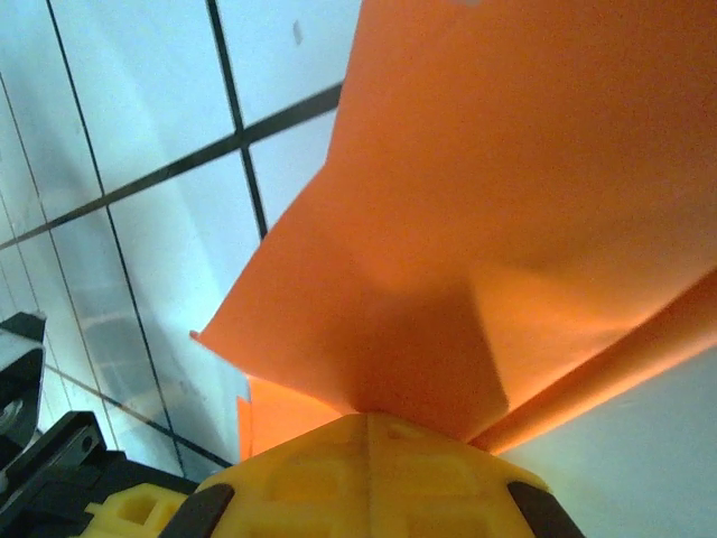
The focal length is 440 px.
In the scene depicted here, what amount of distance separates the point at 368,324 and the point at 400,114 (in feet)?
0.124

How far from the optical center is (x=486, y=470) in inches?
2.59

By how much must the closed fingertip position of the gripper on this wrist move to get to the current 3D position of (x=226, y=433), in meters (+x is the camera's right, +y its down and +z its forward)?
(-0.046, 0.019, 0.055)

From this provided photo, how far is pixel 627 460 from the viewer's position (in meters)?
0.060

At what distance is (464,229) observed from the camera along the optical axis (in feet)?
0.216

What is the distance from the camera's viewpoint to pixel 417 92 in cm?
6.4

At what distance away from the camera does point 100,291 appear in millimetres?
204

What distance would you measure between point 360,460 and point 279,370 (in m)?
0.041

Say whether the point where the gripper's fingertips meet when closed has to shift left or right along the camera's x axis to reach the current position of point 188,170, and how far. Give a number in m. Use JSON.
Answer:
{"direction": "left", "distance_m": 0.048}

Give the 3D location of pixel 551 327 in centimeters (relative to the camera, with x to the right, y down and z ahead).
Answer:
(2.8, 0.8, 6.4)

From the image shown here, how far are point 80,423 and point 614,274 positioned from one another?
0.204 m

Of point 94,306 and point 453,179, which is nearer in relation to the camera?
point 453,179

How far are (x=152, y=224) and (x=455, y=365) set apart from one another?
0.374ft

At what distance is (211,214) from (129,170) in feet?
0.167

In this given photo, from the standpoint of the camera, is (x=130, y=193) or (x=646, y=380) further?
(x=130, y=193)

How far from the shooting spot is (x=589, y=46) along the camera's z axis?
0.050m

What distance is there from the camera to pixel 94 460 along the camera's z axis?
0.184 m

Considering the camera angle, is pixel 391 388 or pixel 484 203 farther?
pixel 391 388

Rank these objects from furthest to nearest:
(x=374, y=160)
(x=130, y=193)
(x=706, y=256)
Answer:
(x=130, y=193) > (x=374, y=160) > (x=706, y=256)

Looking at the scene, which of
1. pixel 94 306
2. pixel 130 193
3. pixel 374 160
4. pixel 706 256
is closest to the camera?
pixel 706 256

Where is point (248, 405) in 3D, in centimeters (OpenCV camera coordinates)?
(-3.2, 3.8, 12.9)

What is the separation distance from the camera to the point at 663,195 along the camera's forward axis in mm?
50

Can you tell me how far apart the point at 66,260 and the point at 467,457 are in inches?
9.36

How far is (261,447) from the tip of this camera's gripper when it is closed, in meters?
0.048

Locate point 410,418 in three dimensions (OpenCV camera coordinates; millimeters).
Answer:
(10, 28, 86)

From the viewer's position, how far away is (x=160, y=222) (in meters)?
0.141

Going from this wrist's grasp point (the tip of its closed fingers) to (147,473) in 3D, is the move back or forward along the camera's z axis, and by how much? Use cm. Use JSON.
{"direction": "forward", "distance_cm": 6.3}
